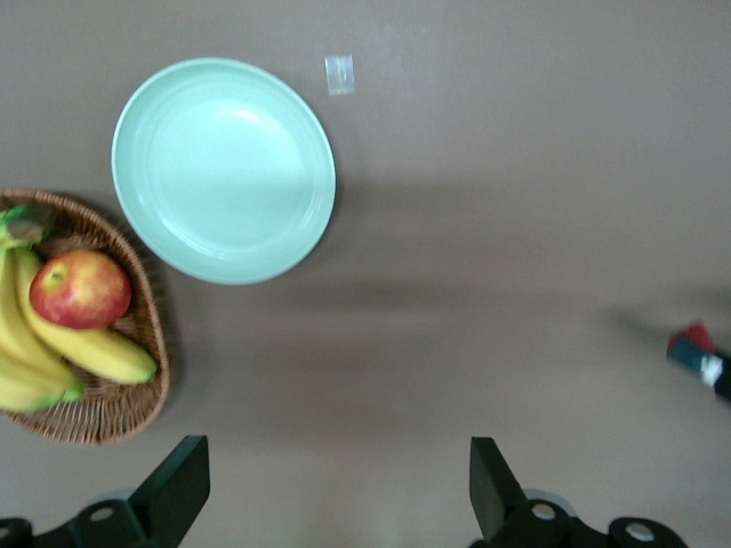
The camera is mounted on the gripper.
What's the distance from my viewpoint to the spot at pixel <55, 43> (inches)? About 14.9 inches from the camera.
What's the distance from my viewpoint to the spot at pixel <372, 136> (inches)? About 16.0 inches from the camera.
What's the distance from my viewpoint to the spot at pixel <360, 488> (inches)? About 21.8 inches from the camera.
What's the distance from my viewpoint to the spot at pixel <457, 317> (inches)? About 18.6 inches from the camera.
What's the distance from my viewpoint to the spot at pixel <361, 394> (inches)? About 19.9 inches from the camera.
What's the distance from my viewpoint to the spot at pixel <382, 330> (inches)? About 18.8 inches from the camera.
